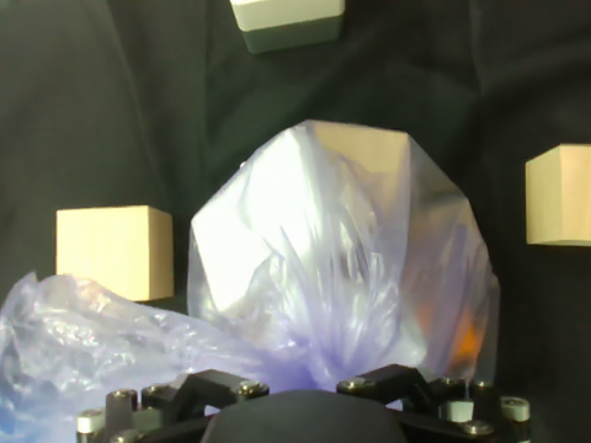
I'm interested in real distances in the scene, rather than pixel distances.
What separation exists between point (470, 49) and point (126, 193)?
0.277 m

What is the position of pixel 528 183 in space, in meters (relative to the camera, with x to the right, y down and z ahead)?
(0.168, -0.027, 0.396)

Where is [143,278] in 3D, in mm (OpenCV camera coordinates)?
(-96, 36, 355)

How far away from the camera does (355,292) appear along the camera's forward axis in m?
0.255

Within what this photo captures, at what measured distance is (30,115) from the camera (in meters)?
0.424

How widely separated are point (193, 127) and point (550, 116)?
0.866ft

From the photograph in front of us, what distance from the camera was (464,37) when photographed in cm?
41.3

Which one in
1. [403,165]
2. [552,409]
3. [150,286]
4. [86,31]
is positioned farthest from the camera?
[86,31]

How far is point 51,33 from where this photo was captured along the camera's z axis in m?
0.429

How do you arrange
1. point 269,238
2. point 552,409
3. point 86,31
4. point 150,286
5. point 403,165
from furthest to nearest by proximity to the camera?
point 86,31, point 552,409, point 150,286, point 403,165, point 269,238

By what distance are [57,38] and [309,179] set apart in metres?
0.261

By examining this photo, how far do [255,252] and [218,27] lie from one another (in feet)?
0.708

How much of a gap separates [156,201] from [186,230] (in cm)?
3.1

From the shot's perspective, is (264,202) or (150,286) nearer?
(264,202)

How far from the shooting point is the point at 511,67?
40.8 cm

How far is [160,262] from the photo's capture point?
0.379 metres

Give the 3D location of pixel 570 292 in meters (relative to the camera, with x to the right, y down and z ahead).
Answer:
(0.197, 0.051, 0.394)

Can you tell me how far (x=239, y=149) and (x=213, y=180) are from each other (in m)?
0.030

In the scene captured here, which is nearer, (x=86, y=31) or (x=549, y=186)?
(x=549, y=186)

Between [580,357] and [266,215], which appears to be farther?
[580,357]

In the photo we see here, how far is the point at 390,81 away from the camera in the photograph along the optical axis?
413mm

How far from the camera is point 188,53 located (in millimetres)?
422

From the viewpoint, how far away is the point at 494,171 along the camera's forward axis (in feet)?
1.327
